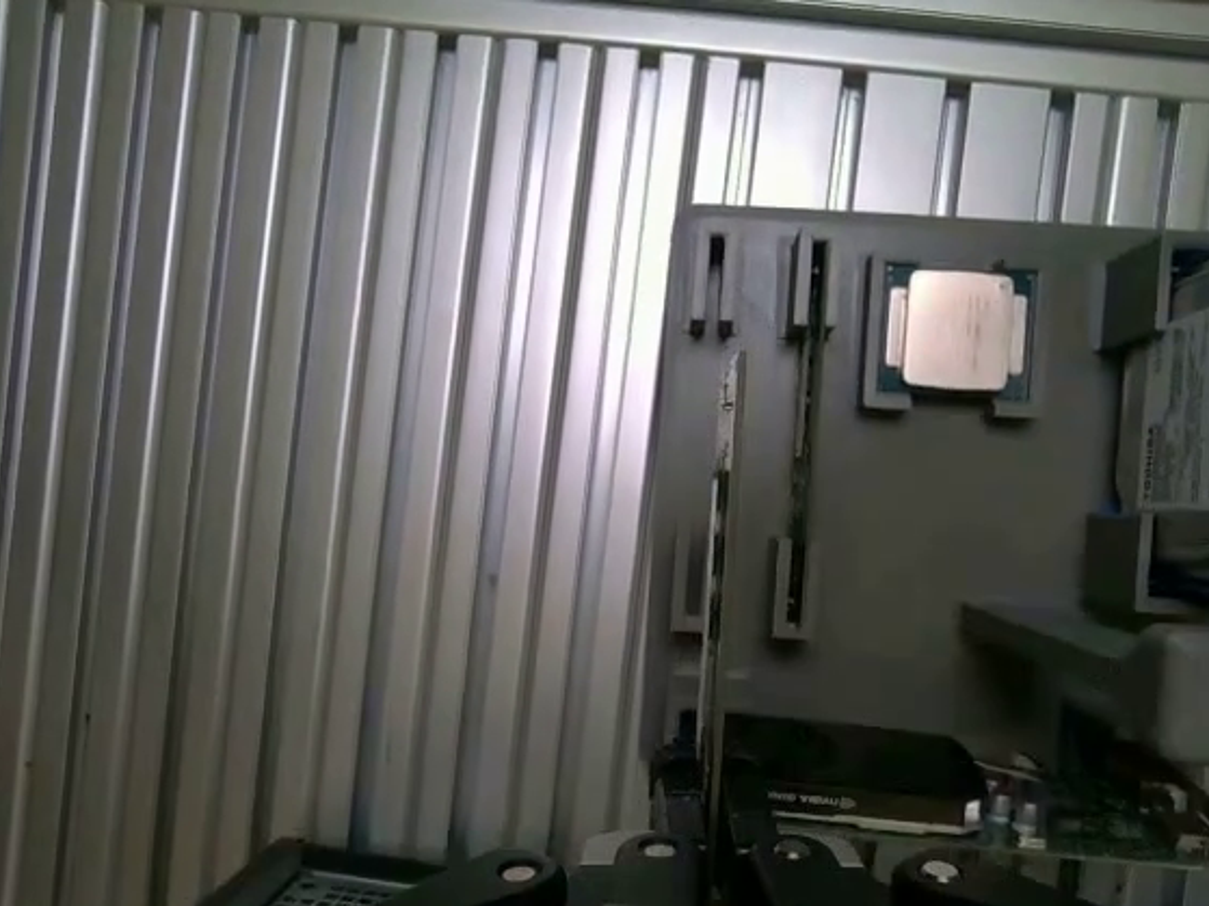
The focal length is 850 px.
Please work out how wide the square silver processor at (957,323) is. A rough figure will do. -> 48 millimeters
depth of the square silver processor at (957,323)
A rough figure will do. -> 299 millimeters
